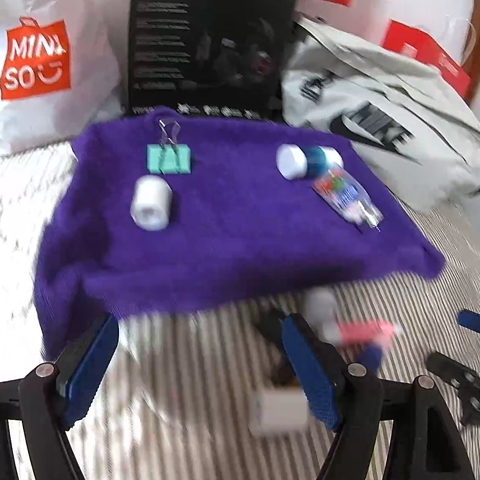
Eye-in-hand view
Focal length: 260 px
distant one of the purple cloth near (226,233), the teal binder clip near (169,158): teal binder clip
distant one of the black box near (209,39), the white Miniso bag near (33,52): black box
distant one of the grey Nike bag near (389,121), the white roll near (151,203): grey Nike bag
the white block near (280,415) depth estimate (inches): 4.7
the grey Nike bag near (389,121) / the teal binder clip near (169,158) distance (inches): 11.7
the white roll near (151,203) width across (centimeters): 3.2
